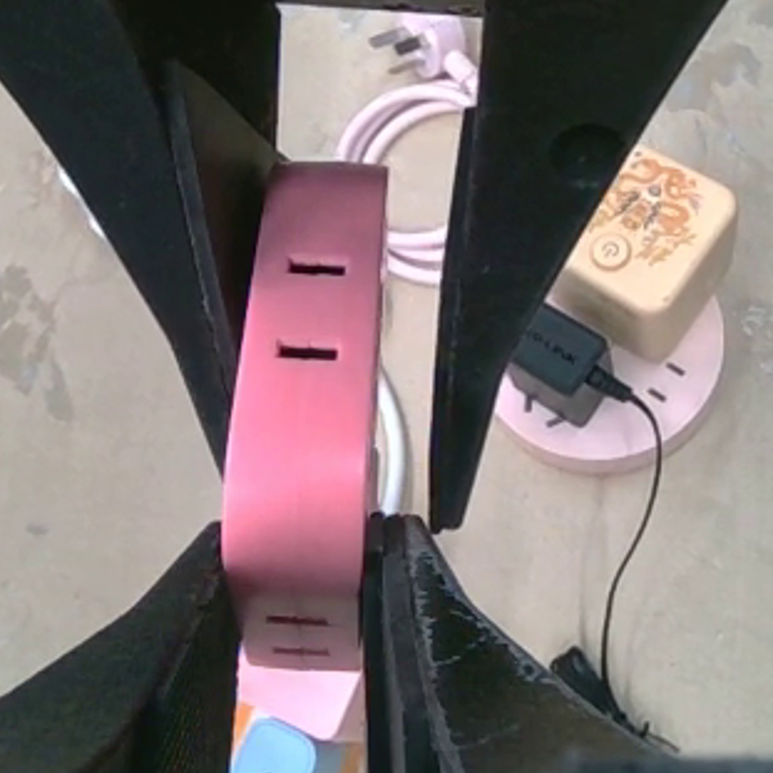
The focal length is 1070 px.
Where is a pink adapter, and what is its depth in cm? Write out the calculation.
Position in the image: (297, 478)
Edge pixels: (229, 444), (370, 453)
Span in pixels = sqrt((370 - 229)**2 + (453 - 444)**2) = 141 px
Physical span ~ 1.7 cm
Distance = focal length * physical span / span in pixels = 1070 * 1.7 / 141 = 12.9 cm
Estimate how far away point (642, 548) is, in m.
0.433
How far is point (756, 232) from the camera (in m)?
0.460
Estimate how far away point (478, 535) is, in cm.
45.0
